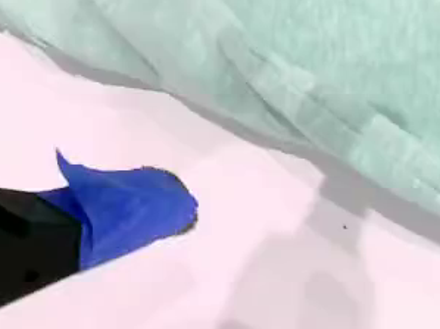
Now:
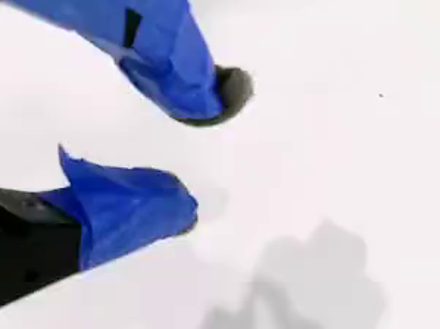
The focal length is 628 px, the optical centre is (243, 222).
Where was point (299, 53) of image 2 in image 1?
[275, 168]
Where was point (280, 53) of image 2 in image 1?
[256, 167]
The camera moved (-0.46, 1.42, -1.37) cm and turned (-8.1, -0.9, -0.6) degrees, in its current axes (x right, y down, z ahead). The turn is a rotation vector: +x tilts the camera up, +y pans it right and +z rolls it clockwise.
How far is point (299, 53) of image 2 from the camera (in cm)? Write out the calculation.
Match in image 1: (275, 168)
Lens distortion: too large to triangulate
Depth ≈ 20.3 cm
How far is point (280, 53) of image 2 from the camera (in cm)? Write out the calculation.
Match in image 1: (256, 167)
Lens distortion: too large to triangulate
Depth ≈ 20.6 cm
